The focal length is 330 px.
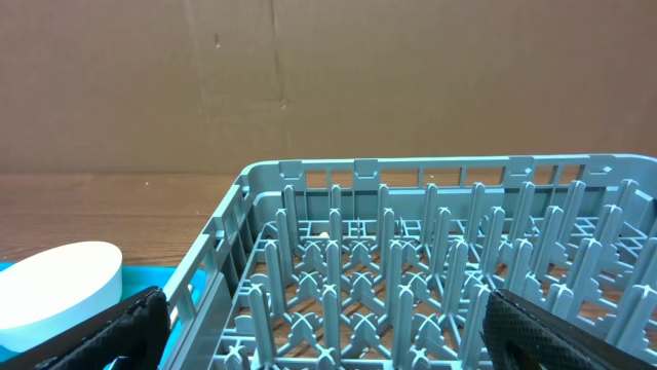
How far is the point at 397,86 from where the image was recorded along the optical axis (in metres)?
0.560

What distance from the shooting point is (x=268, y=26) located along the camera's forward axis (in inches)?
21.28

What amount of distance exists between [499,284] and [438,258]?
0.218ft

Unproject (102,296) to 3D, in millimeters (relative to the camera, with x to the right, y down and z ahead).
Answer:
(-209, 106, 309)

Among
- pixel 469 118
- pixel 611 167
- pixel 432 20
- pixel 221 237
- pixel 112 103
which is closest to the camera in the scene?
pixel 221 237

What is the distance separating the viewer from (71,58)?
1.961ft

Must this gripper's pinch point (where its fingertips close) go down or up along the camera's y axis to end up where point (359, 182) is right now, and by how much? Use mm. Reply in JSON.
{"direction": "up", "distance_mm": 36}

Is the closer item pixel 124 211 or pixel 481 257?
pixel 481 257

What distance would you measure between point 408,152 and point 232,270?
1.294ft

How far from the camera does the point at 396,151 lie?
0.609 meters

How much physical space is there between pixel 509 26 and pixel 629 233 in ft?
1.089

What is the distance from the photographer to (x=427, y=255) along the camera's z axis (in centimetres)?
38.1

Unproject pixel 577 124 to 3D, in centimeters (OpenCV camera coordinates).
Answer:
(42.7, -9.9, 55.9)

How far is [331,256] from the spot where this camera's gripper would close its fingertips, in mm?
185

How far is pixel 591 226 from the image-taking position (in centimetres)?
40.9

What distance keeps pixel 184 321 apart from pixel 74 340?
20.3 centimetres

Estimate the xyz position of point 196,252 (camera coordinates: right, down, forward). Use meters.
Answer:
(-0.102, 0.054, 0.262)

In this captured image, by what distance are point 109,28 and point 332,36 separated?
38.5 centimetres

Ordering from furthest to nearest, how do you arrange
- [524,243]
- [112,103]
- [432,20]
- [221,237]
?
[112,103]
[432,20]
[221,237]
[524,243]

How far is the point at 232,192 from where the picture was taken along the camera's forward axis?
13.91 inches

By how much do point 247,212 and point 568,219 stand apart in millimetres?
368

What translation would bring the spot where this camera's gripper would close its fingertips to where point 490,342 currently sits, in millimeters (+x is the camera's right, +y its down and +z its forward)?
(46, 9, -3)

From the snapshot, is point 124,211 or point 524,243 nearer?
point 524,243

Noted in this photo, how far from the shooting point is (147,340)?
0.278 feet

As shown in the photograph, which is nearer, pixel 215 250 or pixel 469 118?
pixel 215 250

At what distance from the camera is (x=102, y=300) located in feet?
1.020

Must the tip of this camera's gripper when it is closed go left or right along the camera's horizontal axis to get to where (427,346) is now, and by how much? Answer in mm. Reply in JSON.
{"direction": "right", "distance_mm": 86}
